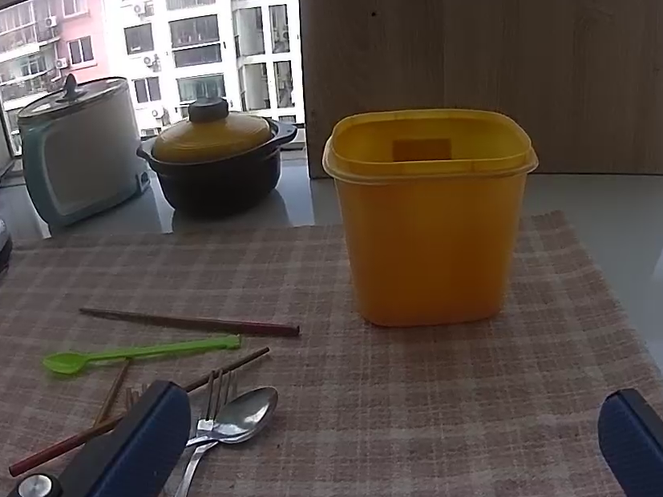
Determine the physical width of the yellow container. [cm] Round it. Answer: roughly 12cm
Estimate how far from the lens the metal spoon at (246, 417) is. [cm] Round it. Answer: roughly 30cm
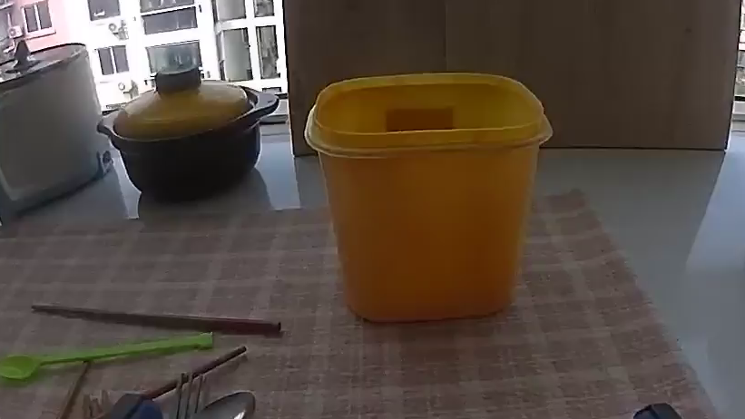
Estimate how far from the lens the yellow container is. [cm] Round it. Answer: roughly 30cm
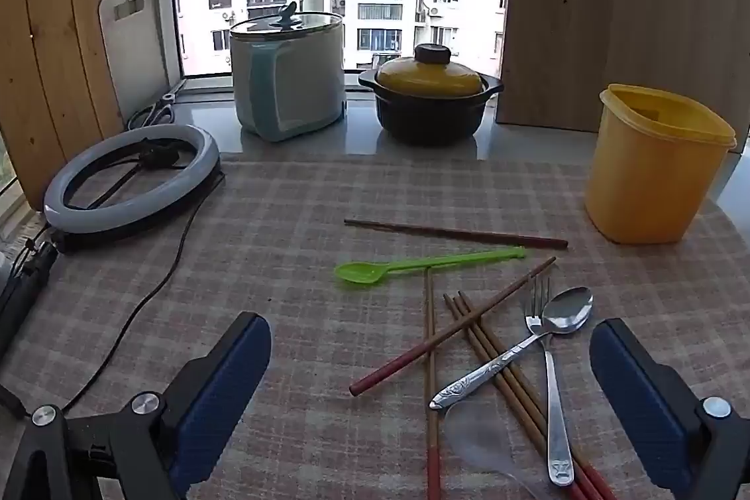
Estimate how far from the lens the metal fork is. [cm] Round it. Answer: roughly 20cm
